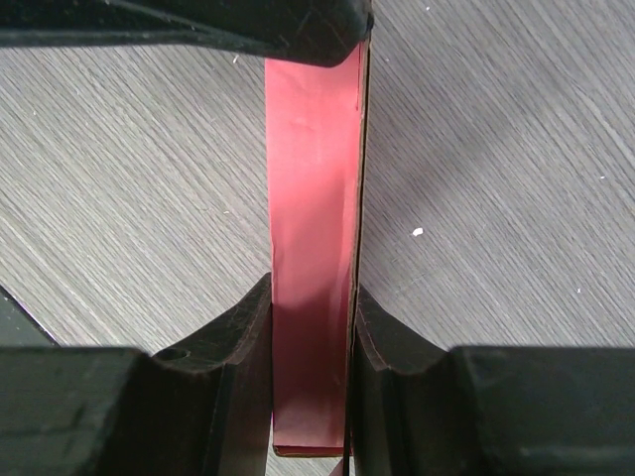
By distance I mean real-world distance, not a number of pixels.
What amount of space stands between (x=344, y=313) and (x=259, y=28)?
2.81 inches

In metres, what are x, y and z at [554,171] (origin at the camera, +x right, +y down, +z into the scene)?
(0.105, -0.030, 0.172)

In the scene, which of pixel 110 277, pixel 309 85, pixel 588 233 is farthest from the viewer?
pixel 110 277

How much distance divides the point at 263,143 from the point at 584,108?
0.141m

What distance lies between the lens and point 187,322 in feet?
0.669

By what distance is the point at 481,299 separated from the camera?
0.188 meters

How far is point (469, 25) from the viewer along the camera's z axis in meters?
0.162

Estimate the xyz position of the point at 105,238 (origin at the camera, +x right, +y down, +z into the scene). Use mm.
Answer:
(-109, 0, 197)

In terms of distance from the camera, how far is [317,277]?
4.11 inches

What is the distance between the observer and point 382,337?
8.6cm

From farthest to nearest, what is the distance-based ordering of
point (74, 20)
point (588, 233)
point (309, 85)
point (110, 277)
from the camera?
point (110, 277) > point (588, 233) > point (309, 85) > point (74, 20)

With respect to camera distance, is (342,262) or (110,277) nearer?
(342,262)

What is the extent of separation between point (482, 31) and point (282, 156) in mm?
120

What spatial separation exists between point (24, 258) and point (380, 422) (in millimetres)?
219

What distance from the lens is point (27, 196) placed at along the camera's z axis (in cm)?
19.5

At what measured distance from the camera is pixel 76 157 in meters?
0.189

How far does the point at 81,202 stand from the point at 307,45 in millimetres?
172

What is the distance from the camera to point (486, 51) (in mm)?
163

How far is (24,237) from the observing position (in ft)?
0.658

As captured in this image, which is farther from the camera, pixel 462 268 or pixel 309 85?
pixel 462 268

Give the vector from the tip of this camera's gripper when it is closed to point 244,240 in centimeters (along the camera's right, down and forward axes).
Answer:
(-3.4, -1.7, 4.2)

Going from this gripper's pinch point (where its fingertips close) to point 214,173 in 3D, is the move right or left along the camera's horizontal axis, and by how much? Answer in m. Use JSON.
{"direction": "left", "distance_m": 0.047}

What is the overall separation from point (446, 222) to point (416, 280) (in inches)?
1.23

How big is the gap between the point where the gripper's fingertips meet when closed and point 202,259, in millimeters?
72

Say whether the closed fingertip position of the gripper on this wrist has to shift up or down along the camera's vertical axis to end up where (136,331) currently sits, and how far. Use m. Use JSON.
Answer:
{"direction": "down", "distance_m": 0.033}

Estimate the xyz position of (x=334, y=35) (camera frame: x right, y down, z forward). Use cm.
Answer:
(0.3, -3.5, 6.7)
